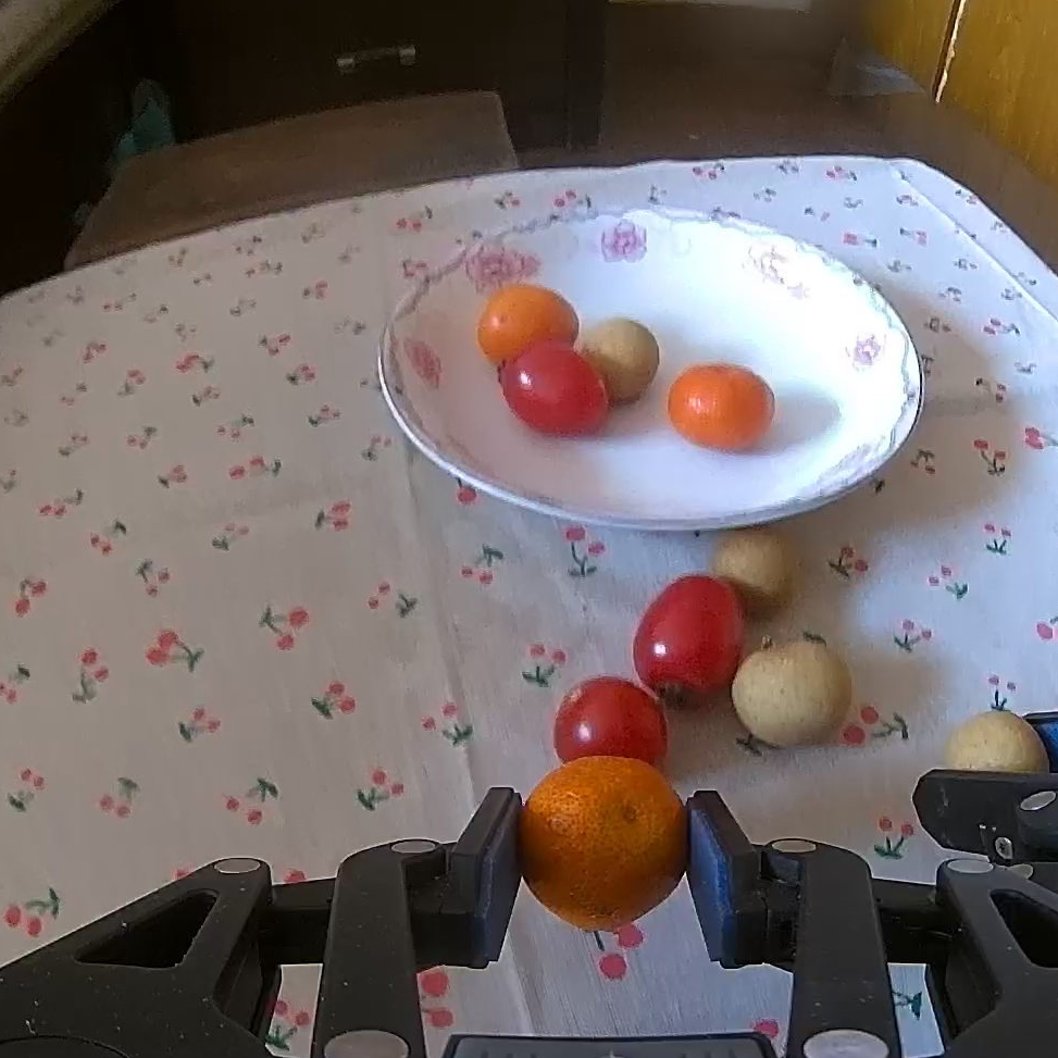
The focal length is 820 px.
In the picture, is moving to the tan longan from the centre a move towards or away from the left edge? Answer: Away from.
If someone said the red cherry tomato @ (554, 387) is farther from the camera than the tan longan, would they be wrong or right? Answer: Right.
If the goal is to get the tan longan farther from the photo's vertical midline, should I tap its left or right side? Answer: Left.
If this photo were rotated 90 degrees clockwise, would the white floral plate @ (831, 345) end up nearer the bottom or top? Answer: Bottom.
